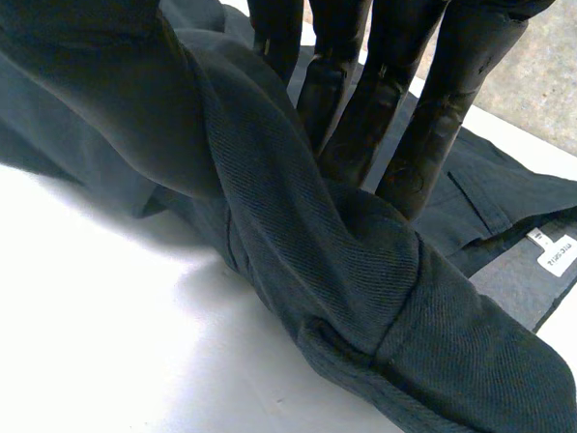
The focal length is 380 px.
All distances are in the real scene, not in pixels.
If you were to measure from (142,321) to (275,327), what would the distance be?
0.187 feet

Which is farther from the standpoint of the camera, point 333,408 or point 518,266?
point 518,266

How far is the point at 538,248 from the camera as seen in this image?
0.911 ft

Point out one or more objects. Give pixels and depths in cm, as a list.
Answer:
- white label (562, 257): 27.7 cm

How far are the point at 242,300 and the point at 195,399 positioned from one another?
0.155ft

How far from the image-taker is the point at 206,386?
14.7 cm

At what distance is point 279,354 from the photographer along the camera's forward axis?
0.161 meters

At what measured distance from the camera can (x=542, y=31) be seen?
0.535 meters

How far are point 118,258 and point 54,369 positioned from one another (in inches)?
2.12

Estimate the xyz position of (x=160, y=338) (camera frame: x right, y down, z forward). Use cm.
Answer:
(-5.3, 5.1, 15.6)

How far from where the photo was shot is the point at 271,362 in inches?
6.23

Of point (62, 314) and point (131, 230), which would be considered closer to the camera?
point (62, 314)

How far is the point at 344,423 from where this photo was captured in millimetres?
148

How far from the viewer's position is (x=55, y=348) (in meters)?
0.145

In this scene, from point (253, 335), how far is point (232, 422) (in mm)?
36

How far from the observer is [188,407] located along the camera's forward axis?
140 millimetres

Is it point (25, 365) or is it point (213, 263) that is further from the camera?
point (213, 263)

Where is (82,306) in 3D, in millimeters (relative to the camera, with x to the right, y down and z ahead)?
(-87, 38, 159)
